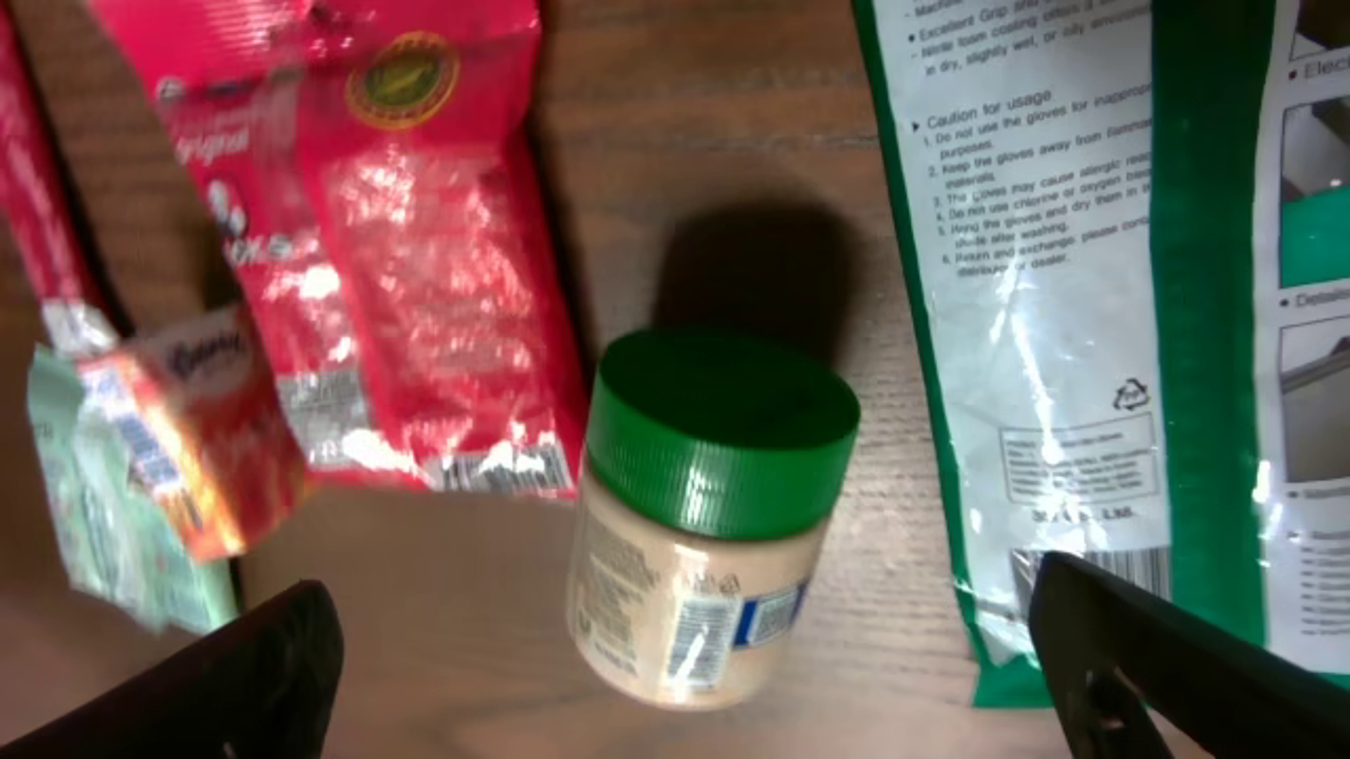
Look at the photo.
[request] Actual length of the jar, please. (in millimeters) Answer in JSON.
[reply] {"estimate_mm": 96}
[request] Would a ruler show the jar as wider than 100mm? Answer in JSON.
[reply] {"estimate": false}
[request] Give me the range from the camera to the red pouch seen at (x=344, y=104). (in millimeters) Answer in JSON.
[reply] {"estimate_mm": 169}
